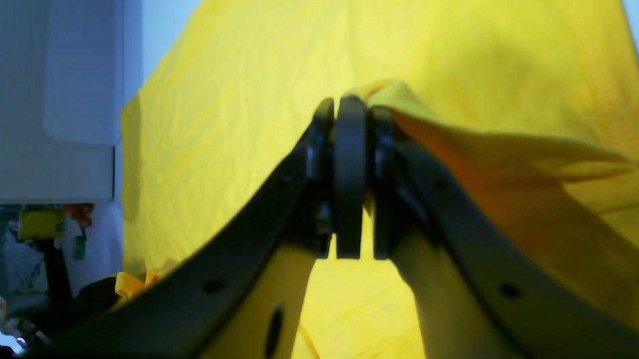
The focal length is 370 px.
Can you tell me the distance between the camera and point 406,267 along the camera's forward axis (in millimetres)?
91

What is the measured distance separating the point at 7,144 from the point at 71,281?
0.528 meters

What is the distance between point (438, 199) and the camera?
0.251ft

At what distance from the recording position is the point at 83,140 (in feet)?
2.292

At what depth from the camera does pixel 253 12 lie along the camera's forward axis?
1.079ft

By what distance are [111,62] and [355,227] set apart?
2.580 feet

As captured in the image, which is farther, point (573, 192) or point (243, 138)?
point (243, 138)

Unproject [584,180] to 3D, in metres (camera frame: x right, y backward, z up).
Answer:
(0.092, -0.118, 0.000)

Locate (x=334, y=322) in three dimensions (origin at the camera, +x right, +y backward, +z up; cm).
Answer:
(1.0, -23.2, -8.8)

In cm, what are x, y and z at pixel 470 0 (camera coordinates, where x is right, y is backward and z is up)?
(7.3, -16.5, 8.6)

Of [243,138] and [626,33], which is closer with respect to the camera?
[626,33]

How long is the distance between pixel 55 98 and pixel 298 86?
600mm

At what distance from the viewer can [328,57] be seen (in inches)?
9.71

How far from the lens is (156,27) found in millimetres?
553

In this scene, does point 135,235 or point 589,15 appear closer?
point 589,15

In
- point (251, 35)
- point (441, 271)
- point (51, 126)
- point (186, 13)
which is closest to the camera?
point (441, 271)

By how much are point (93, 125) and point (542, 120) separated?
761 mm

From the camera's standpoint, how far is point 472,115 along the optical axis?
0.535 feet

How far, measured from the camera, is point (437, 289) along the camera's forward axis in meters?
0.073

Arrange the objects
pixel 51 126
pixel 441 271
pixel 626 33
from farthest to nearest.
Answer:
pixel 51 126 > pixel 626 33 > pixel 441 271

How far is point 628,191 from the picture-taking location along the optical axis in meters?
0.115

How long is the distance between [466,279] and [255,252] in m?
0.036

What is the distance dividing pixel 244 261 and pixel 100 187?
751 mm
